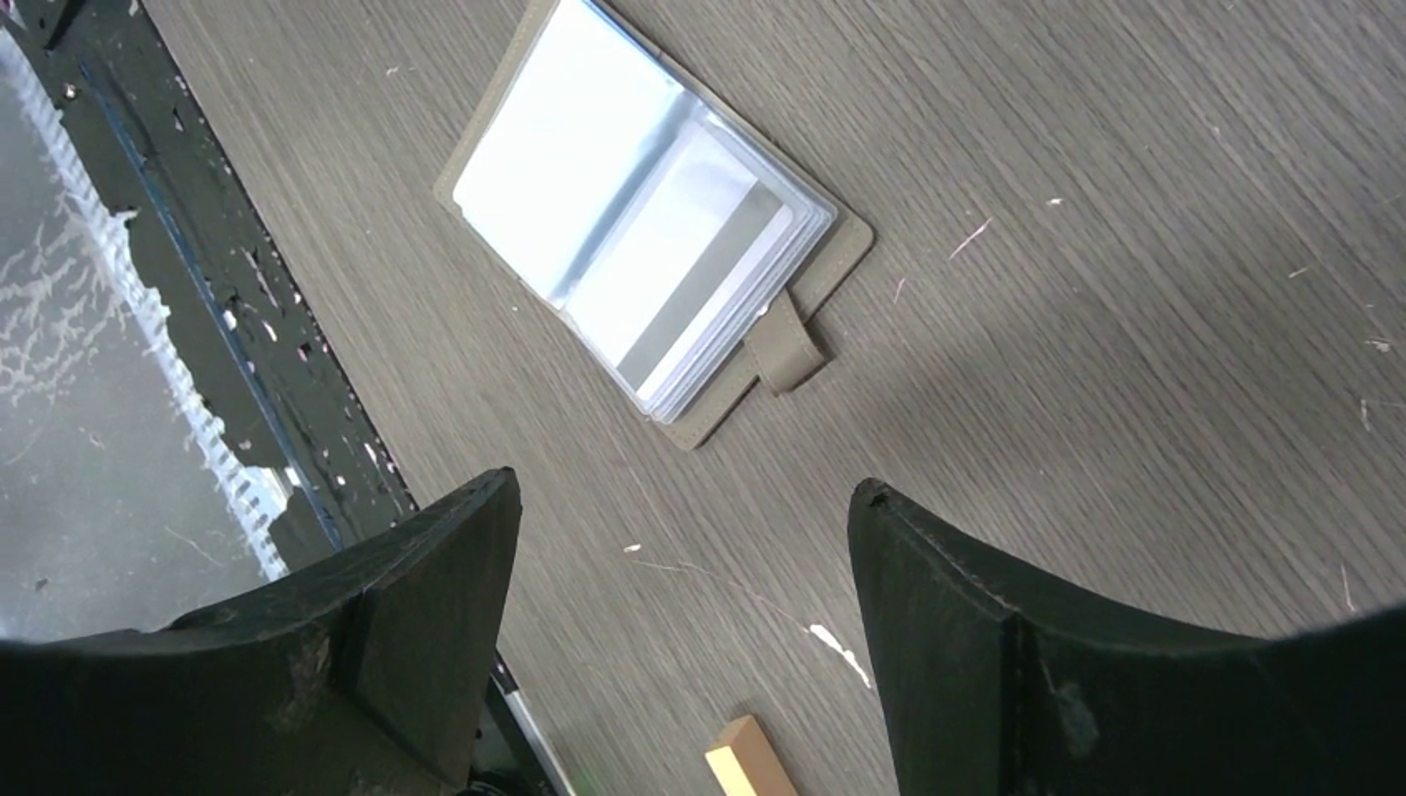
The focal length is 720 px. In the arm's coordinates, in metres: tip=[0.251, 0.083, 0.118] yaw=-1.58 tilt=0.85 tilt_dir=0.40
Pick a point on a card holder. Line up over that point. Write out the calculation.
Card holder: pixel (778, 355)
Spot straight below the gripper: (815, 426)
Offset right in the image ≈ -0.009 m
Offset up in the image ≈ 0.025 m
Image right, in the arm's axes = (cos(yaw), sin(yaw)) = (cos(-1.58), sin(-1.58)) = (-0.009, -1.000)
Image up, in the arm's axes = (-sin(yaw), cos(yaw)) = (1.000, -0.009)
Move = offset right * image right + offset up * image up = -0.009 * (-0.009, -1.000) + 0.025 * (1.000, -0.009) = (0.025, 0.009) m
Target = tip + move = (0.251, 0.083) + (0.025, 0.009) = (0.276, 0.092) m
Distance to move = sqrt(0.025^2 + 0.009^2) = 0.027 m
Lined up before the move (within 0.02 m)? 0.027 >= 0.02, so no
